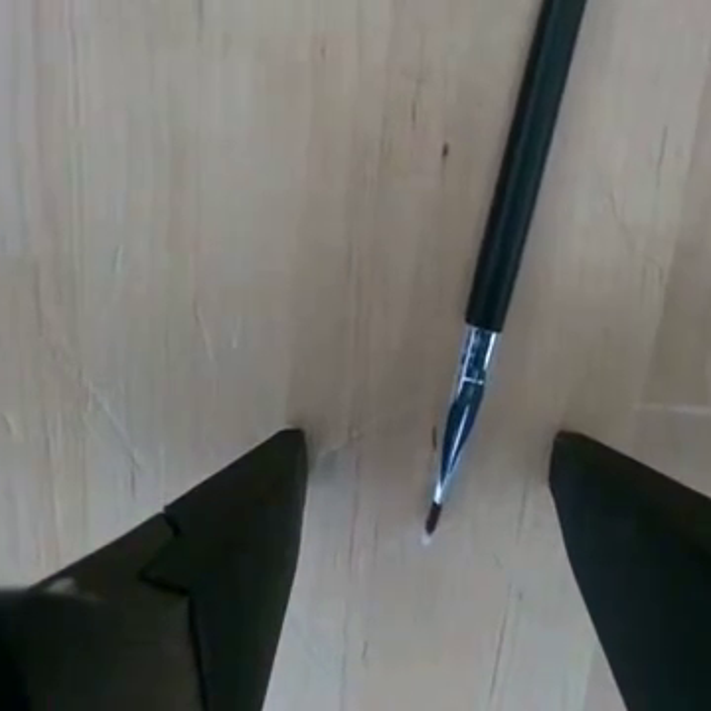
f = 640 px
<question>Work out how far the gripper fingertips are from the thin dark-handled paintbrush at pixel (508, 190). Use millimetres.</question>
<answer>That's about 48 mm.</answer>
